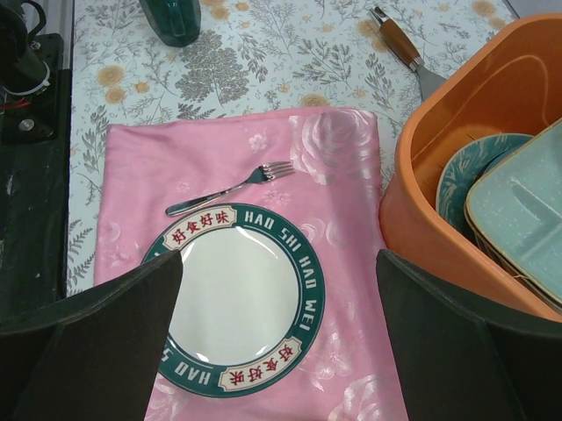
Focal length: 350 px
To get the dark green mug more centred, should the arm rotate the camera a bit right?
no
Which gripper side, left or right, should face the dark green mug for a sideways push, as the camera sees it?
left
